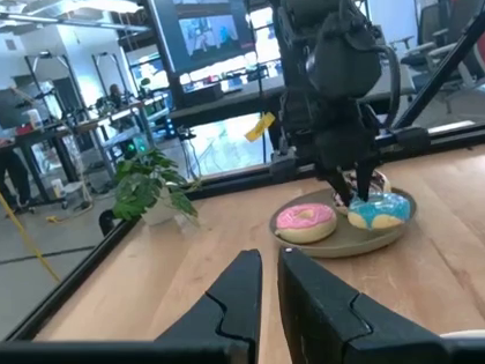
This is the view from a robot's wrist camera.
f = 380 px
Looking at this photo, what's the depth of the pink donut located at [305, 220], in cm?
50.3 centimeters

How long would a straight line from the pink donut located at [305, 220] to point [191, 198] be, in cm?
37.5 centimeters

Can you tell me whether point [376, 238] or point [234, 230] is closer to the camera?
point [376, 238]

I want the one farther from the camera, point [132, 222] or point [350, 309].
point [132, 222]

